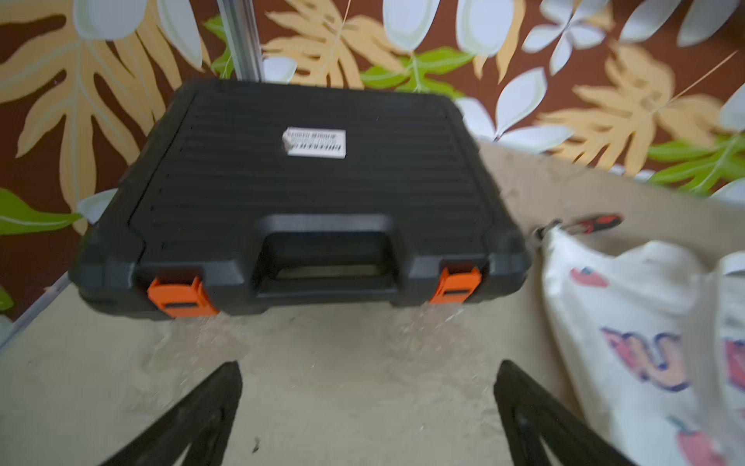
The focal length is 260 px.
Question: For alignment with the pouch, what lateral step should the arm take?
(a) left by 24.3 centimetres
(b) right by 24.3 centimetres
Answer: (b)

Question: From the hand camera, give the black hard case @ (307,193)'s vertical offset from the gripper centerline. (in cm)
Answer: up by 0.9 centimetres

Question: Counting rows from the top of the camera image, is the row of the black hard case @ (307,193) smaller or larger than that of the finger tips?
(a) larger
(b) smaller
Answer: (b)

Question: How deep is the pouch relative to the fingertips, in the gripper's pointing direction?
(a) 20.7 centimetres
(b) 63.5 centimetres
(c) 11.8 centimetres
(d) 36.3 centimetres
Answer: (c)

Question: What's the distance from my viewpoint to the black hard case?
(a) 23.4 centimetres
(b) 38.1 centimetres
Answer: (a)

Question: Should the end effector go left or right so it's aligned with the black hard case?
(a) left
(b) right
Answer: (a)

